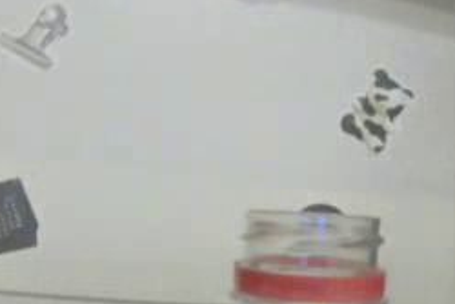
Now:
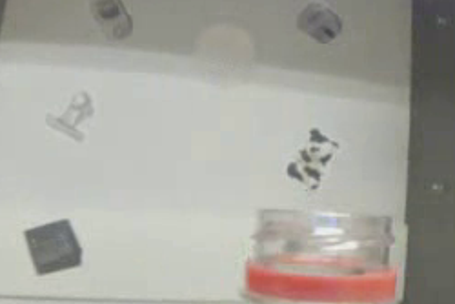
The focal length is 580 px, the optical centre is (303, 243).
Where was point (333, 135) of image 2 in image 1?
[407, 81]
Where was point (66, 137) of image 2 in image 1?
[28, 64]
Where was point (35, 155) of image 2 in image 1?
out of view
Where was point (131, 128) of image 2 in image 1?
[121, 53]
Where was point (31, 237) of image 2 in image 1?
out of view
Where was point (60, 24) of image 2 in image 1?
out of view
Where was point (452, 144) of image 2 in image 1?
out of view
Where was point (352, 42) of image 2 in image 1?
out of view
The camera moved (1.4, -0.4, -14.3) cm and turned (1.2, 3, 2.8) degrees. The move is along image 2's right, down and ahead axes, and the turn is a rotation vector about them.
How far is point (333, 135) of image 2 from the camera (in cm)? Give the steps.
Match in image 1: (407, 81)
Lens distortion: too large to triangulate
Depth: about 48.5 cm
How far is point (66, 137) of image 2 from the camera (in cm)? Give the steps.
Match in image 1: (28, 64)
Lens distortion: too large to triangulate
Depth: about 41.1 cm
